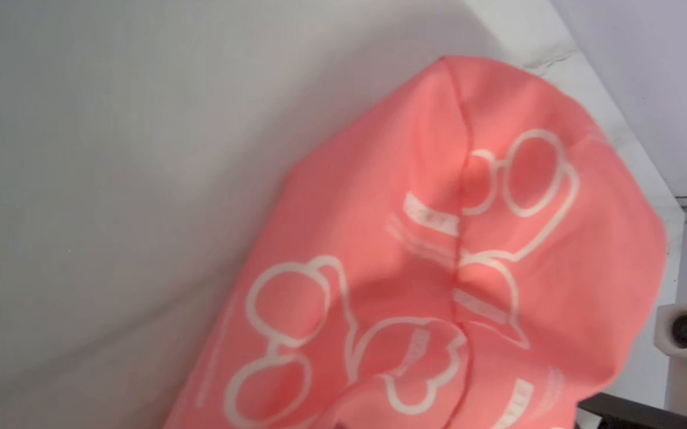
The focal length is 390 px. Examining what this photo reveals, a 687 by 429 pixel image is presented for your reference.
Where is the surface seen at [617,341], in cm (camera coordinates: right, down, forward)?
(9.7, 4.2, 13.3)

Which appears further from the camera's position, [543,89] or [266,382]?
[543,89]

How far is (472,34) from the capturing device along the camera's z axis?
166mm

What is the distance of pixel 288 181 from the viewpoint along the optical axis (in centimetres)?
10.8

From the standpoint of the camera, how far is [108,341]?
81 mm

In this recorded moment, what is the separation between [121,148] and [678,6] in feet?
1.051

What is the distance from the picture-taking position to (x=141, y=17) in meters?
0.087

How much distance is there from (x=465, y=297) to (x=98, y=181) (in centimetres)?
10.6

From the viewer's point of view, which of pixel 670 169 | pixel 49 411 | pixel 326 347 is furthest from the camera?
pixel 670 169

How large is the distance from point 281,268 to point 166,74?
0.158ft

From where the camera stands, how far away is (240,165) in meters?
0.100

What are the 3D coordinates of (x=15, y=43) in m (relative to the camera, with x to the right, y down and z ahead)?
(-0.059, -0.029, 0.073)

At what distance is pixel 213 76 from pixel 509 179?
0.097 metres

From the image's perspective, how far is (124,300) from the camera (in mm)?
83

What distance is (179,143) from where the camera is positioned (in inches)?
3.58

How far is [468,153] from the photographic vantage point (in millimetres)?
135

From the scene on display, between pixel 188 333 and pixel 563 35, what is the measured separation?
9.94 inches

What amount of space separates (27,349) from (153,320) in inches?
0.87

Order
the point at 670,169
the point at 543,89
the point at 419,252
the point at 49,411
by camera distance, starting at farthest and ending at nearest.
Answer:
the point at 670,169
the point at 543,89
the point at 419,252
the point at 49,411

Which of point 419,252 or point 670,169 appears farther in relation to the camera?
point 670,169

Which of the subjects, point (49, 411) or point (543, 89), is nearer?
point (49, 411)

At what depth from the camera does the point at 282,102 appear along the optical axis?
108 mm

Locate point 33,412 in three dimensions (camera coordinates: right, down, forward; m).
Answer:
(-0.060, 0.036, 0.072)
